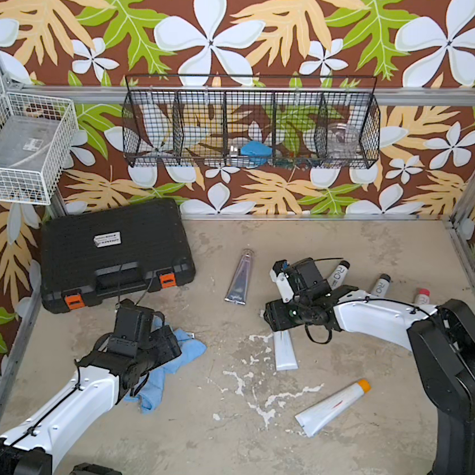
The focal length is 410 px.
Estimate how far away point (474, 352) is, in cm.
54.6
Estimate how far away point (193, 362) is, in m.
0.939
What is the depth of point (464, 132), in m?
1.052
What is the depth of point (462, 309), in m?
0.553
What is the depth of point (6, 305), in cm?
99.4
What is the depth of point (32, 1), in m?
0.813
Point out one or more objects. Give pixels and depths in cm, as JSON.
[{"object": "silver purple toothpaste tube", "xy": [236, 294], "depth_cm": 105.7}, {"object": "white tube orange cap", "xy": [312, 417], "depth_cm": 86.3}, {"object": "black wire basket", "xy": [213, 120], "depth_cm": 100.4}, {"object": "black tool case orange latches", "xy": [101, 253], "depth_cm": 107.0}, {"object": "blue object in basket", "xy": [259, 152], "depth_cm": 96.7}]
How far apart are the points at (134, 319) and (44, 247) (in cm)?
53.6
